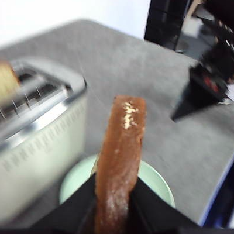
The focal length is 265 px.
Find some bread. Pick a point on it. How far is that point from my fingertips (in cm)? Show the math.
Where the fingertips would meet: pixel (113, 177), depth ≈ 13.3 cm
Bread: pixel (118, 170), depth ≈ 10.1 cm
Forward = object depth - fingertip depth = 10.1 - 13.3 = -3.2 cm
Right of the fingertips ≈ 0.2 cm
Down from the fingertips ≈ -0.9 cm
Straight-line distance = √(forward² + right² + down²) = √((-3.2)² + 0.2² + (-0.9)²) = 3.3 cm
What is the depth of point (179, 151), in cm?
61.4
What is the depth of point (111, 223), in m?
0.097
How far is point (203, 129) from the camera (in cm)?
68.6
